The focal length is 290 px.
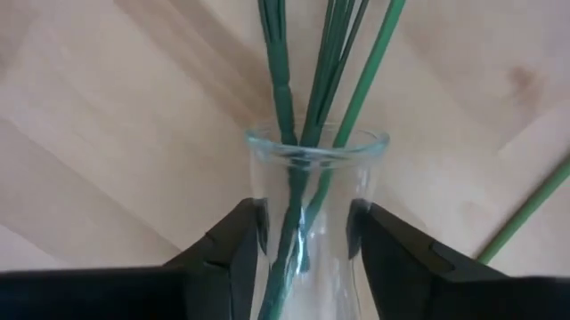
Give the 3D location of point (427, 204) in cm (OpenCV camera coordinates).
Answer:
(7.0, 2.2, 14.4)

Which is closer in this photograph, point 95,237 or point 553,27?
point 553,27

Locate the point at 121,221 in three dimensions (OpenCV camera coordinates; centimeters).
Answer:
(-8.1, 3.0, 14.1)

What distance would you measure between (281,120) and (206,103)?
0.110ft

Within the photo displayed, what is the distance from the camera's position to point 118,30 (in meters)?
0.114

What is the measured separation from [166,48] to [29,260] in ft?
0.433

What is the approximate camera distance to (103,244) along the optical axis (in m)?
0.145

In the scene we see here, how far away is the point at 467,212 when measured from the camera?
0.478ft

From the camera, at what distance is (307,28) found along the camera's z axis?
0.382 feet

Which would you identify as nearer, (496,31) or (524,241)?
(496,31)

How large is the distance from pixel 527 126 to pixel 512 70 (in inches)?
1.11

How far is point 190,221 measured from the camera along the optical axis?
14.2 centimetres

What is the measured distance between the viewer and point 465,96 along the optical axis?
5.00 inches

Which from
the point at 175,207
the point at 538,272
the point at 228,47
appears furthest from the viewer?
the point at 538,272

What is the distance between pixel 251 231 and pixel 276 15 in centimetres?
8.2

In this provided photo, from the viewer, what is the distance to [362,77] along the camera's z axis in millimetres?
120

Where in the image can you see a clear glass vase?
[313,168]

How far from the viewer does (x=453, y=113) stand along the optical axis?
129mm
